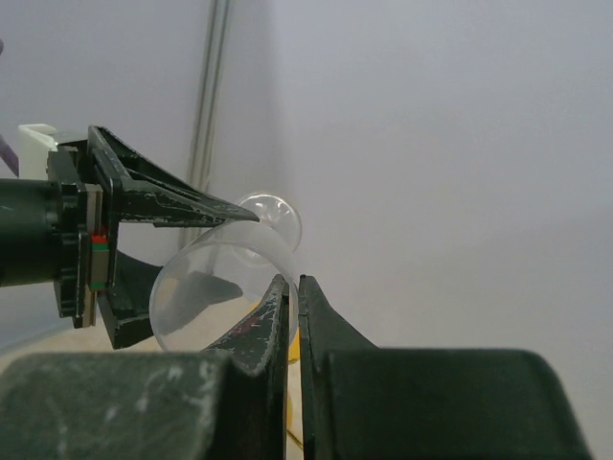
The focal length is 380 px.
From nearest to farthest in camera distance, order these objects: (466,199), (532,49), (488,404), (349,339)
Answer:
(488,404) → (349,339) → (532,49) → (466,199)

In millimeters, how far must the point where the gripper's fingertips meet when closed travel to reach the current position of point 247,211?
101

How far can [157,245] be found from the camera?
84.1 centimetres

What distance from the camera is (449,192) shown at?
58.0 cm

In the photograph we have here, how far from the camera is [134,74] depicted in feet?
2.109

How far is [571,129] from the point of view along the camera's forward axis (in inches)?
18.91

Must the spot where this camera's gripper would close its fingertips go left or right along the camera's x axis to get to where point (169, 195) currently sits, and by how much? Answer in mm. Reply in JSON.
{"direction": "left", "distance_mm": 65}

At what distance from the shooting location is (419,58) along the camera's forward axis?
56.3cm

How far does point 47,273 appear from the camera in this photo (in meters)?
0.191

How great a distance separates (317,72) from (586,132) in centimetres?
41.4

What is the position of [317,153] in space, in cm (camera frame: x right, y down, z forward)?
(2.0, -14.6, 69.1)

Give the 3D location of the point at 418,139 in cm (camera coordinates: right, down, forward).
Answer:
(17.6, -14.7, 58.9)

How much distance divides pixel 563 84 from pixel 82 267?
1.860 feet

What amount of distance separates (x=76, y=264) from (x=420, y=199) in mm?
521

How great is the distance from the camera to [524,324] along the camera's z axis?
1.835 ft

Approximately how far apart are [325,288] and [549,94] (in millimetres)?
482

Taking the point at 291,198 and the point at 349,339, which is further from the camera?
the point at 291,198

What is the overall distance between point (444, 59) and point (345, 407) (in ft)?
2.005

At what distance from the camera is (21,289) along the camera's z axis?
627mm

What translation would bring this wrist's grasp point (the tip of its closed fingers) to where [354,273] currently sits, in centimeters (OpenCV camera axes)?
(9.4, 5.5, 55.3)

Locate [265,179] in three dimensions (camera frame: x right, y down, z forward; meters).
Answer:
(-0.083, -0.109, 0.768)

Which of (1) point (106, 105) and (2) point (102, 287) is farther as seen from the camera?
(1) point (106, 105)

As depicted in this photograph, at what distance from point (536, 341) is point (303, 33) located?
2.065ft

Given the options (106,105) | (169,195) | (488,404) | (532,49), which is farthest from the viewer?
(106,105)

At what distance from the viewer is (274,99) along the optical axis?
71.6cm

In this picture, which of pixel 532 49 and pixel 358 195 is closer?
pixel 532 49

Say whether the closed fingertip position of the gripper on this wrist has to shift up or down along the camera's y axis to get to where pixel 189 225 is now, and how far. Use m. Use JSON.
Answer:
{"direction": "up", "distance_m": 0.024}
